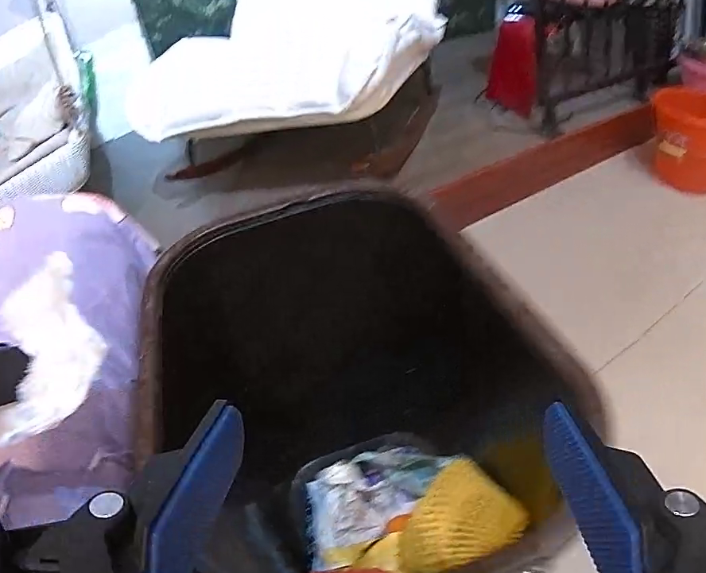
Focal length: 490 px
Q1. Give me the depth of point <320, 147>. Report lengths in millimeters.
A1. Its depth is about 1494 mm.

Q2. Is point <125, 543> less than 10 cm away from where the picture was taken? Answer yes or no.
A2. Yes

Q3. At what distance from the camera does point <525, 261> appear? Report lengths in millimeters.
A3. Somewhere near 1155 mm.

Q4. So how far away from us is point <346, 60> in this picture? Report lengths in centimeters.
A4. I'd say 101 cm.

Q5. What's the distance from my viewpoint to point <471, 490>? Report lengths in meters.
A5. Close to 0.33 m.

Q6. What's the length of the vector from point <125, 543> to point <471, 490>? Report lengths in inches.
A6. Close to 12 in.

